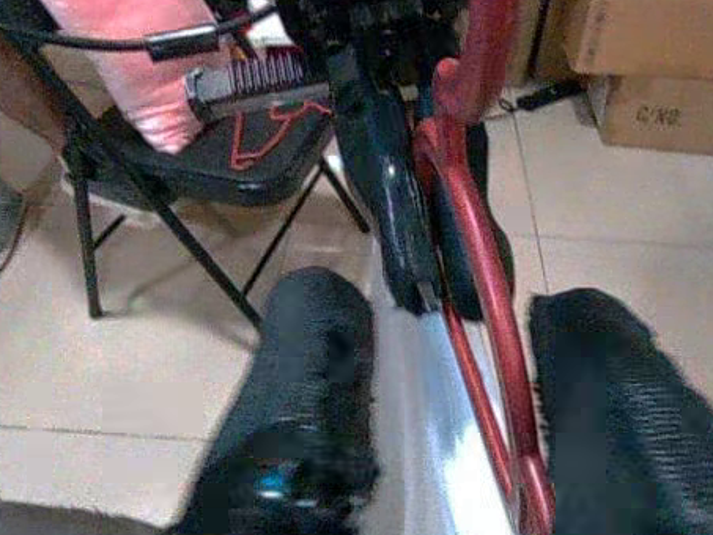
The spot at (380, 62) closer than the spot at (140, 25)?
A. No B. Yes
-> B
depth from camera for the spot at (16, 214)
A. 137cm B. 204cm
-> A
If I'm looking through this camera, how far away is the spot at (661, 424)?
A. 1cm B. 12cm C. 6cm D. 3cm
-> C
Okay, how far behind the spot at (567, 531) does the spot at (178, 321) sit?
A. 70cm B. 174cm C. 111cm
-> C
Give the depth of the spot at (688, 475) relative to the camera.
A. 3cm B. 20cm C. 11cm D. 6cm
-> D
